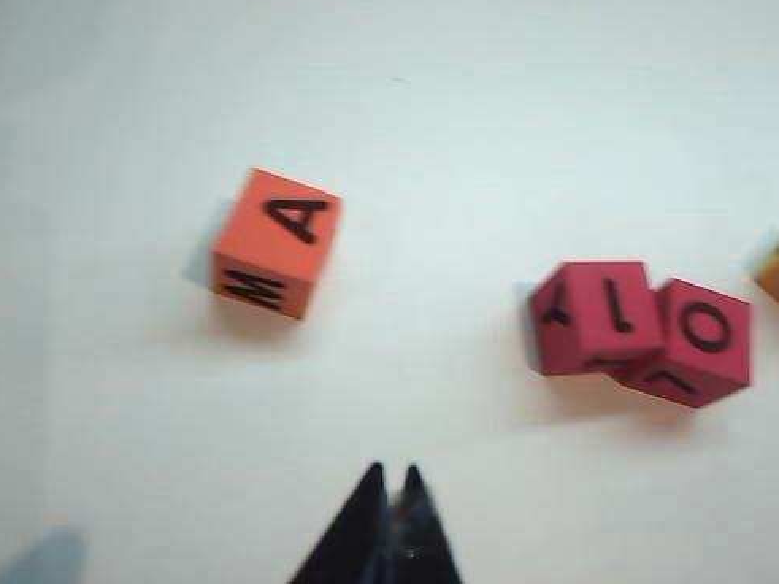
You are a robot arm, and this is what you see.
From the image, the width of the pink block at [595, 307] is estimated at 6.8 cm.
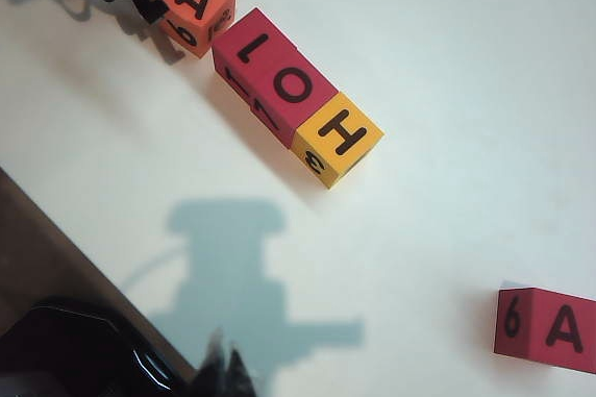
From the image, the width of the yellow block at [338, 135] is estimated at 6.1 cm.
